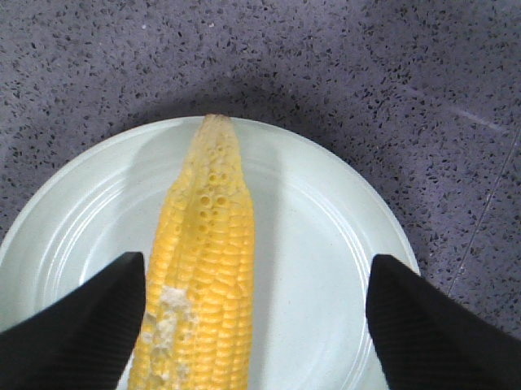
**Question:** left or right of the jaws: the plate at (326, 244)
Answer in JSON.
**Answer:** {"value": "right"}

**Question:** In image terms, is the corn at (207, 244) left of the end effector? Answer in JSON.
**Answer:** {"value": true}

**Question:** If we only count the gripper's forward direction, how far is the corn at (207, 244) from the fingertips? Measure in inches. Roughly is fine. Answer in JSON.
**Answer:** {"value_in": 1}

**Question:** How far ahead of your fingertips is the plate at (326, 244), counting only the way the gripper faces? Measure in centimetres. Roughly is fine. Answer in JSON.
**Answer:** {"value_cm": 6}

